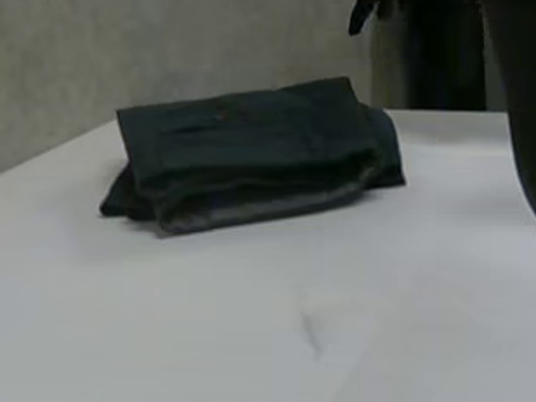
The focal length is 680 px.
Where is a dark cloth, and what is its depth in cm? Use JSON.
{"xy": [241, 158], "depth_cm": 54.7}
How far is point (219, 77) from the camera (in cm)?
118.7
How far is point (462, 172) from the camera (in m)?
0.58
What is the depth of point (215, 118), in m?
0.64
